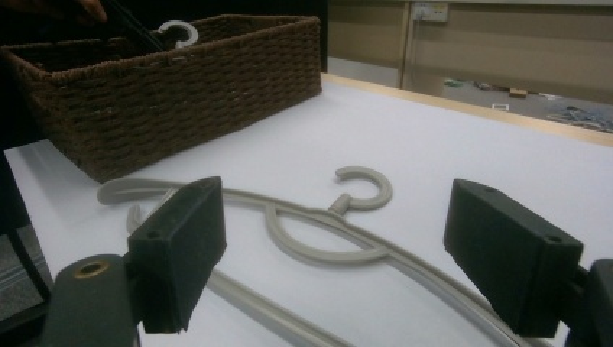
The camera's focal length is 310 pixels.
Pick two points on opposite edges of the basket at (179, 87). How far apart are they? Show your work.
Physical size ≈ 41.5 cm
Opposite edges: (35, 116), (320, 76)
Size in pixels = sqrt((320 - 35)^2 + (116 - 76)^2) = 288 px
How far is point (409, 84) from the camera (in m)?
1.847
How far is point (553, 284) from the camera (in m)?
0.068
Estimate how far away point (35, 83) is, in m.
0.341
